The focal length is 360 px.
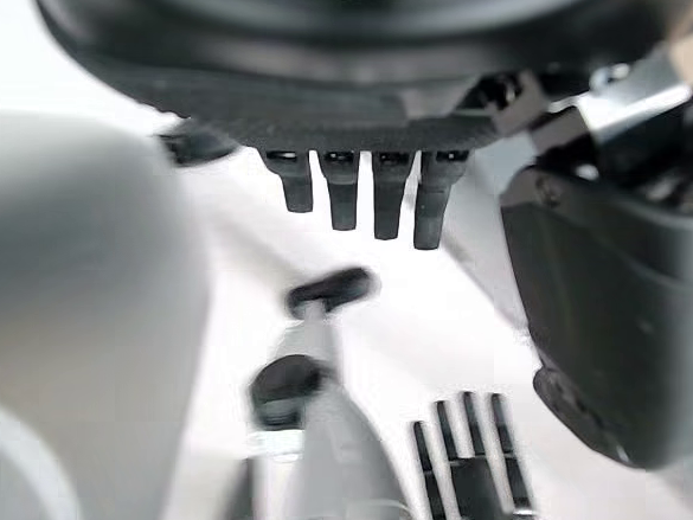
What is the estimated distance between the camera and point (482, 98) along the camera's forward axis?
6.2 centimetres

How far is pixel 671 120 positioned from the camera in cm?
5.2

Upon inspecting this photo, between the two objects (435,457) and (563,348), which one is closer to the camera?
(563,348)

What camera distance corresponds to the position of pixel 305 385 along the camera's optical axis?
1.182 feet

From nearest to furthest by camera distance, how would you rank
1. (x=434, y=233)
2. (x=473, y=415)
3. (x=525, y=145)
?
(x=434, y=233) → (x=525, y=145) → (x=473, y=415)

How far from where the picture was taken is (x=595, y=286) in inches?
2.46

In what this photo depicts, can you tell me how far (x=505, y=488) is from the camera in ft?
0.88

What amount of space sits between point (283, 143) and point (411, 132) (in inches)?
1.19

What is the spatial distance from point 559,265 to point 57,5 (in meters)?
0.09

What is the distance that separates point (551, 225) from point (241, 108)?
0.06m

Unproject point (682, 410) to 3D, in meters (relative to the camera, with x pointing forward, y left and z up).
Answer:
(0.061, -0.059, -0.026)

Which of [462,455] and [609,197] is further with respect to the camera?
[462,455]

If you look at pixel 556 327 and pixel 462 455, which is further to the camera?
pixel 462 455

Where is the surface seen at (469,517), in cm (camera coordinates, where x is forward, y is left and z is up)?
(20.9, -7.3, -15.2)

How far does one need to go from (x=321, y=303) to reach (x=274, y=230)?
0.16 metres

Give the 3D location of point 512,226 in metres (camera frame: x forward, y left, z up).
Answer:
(0.076, -0.035, 0.007)

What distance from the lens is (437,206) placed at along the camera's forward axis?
0.15 m

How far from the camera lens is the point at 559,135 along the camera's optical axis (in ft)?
0.20

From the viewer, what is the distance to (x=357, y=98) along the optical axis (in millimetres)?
55

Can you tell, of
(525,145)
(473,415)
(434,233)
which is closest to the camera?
(434,233)

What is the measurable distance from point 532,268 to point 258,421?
1.203 ft

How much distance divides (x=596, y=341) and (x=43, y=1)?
3.93 inches

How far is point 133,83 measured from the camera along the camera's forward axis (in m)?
0.05
